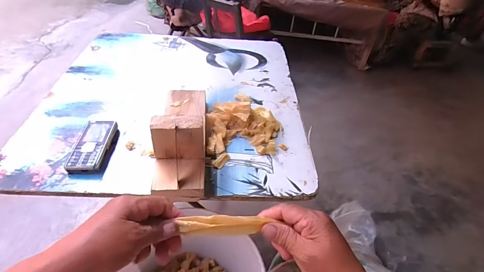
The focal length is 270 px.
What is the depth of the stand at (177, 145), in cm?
51.0
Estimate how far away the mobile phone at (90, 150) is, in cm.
51.9
